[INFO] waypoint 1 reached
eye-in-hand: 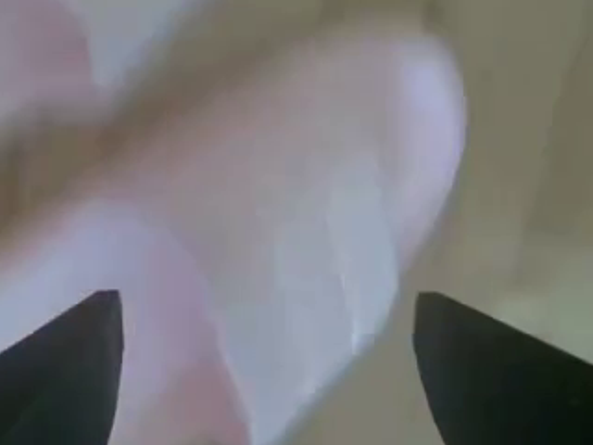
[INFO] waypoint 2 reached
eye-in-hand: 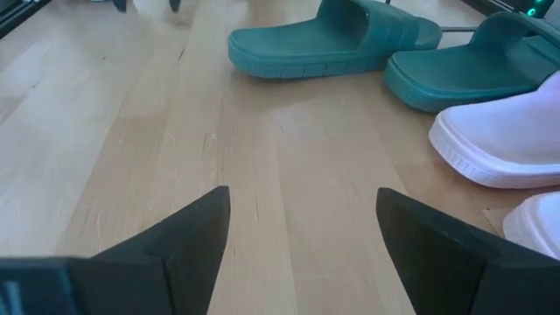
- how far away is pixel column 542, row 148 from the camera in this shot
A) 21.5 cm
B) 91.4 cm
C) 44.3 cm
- A)
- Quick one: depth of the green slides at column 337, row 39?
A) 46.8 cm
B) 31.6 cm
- B)
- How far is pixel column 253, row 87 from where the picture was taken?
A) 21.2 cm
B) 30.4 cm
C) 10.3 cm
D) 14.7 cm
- B)
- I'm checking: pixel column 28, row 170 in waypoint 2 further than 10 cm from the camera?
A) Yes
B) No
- A)
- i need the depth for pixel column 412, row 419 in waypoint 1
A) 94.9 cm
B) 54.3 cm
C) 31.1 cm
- C)
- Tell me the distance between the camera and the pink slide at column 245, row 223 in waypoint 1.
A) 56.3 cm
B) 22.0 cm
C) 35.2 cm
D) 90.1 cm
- B)
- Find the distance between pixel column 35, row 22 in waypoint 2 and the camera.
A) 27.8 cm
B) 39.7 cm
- B)
